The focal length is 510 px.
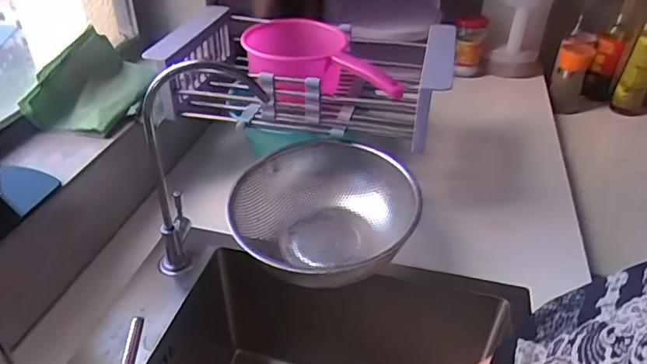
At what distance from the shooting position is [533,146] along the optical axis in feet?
3.196

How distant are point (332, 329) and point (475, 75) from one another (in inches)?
23.80

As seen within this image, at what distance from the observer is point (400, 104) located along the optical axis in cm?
69.2

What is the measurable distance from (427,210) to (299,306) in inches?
8.45

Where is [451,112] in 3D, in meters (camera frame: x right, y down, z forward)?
(0.234, -0.127, 0.927)

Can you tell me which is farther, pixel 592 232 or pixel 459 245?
pixel 592 232

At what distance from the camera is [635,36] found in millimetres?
969

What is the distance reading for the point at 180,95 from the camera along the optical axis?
0.686m

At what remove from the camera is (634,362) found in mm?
256

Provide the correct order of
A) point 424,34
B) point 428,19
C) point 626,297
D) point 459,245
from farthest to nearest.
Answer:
point 428,19, point 424,34, point 459,245, point 626,297

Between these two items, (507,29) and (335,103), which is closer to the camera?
(335,103)

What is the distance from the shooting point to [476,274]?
761 millimetres

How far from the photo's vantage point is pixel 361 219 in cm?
65.1

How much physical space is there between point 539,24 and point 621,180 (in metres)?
0.353

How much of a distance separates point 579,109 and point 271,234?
2.364 feet

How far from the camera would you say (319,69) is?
2.157 feet

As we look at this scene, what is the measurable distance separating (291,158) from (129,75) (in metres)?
0.265

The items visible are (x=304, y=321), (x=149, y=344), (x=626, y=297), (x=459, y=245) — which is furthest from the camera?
(x=459, y=245)

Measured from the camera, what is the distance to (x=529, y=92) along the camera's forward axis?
1023 mm

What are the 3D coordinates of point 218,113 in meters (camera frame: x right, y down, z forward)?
(-0.148, -0.096, 0.714)

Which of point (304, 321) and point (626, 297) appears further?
point (304, 321)

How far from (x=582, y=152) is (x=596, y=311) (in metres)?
0.781

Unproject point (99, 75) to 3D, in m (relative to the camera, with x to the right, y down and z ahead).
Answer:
(-0.311, -0.147, 0.702)
